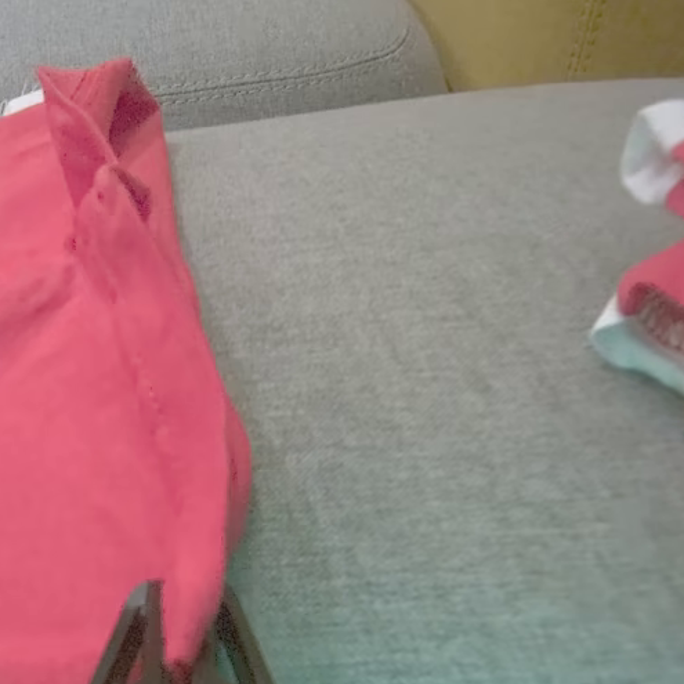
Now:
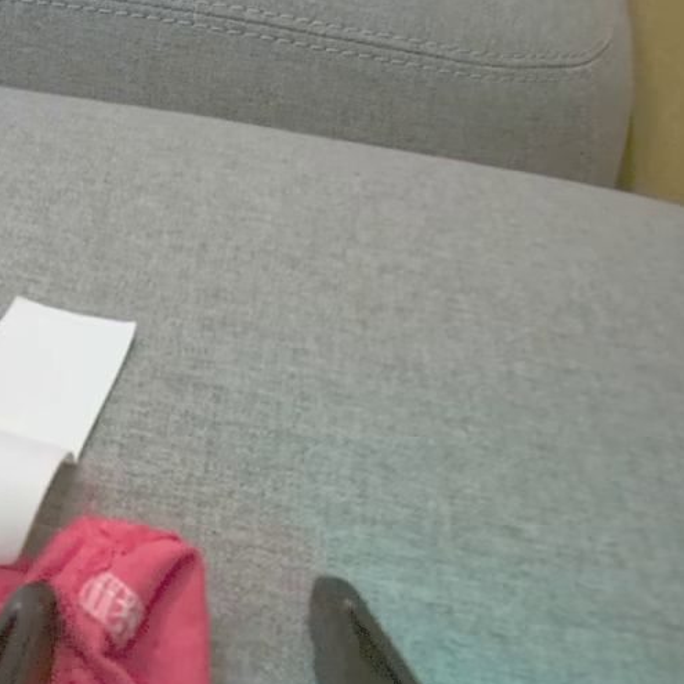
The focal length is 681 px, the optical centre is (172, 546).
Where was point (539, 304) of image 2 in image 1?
[376, 139]
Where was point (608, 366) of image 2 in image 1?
[430, 150]
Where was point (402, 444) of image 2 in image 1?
[306, 213]
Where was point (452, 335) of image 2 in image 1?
[323, 165]
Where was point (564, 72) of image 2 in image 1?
[378, 61]
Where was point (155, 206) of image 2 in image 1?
hidden
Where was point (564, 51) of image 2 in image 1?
[372, 48]
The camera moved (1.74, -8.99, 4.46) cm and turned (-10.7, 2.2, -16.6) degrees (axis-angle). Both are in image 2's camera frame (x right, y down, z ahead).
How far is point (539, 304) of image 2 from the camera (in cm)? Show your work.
In image 1: (376, 139)
Lens distortion: small
Without the rotation = (376, 139) rotated by (10.7, -2.2, 16.6) degrees = (513, 39)
Shift in y = 39 - 304 = -265 px
Pixels from centre = 39 - 546 = -507 px
Depth = (focal length · move down - pixels from centre · move ahead) / shift = (681 · (-8.99) - (-507) · 4.46) / (-265) = (-6122.19 - (-2261.22)) / (-265) = -3860.97 / (-265) = 14.6 cm
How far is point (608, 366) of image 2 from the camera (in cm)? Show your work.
In image 1: (430, 150)
Lens distortion: small
Without the rotation = (430, 150) rotated by (10.7, -2.2, 16.6) degrees = (563, 71)
Shift in y = 71 - 366 = -295 px
Pixels from centre = 71 - 546 = -475 px
Depth = (focal length · move down - pixels from centre · move ahead) / shift = (681 · (-8.99) - (-475) · 4.46) / (-295) = (-6122.19 - (-2118.5)) / (-295) = -4003.69 / (-295) = 13.6 cm
